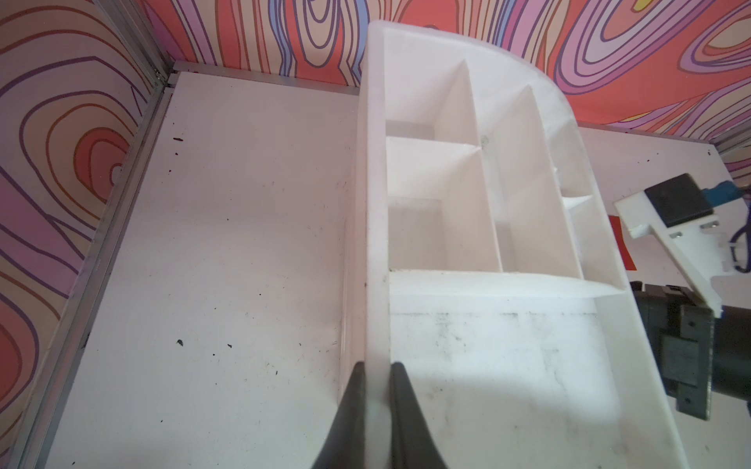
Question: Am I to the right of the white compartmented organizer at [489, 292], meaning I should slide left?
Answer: No

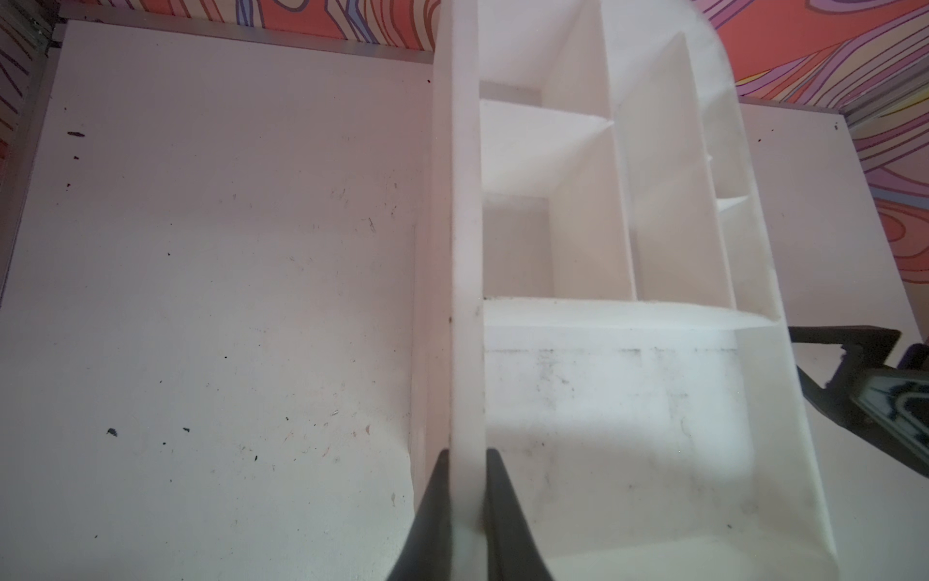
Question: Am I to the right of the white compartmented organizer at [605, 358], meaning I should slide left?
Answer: No

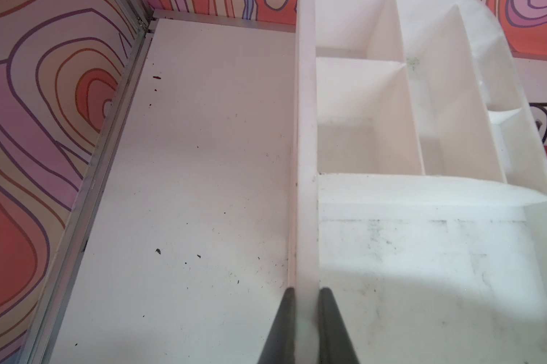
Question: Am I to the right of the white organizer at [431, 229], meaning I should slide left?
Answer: No

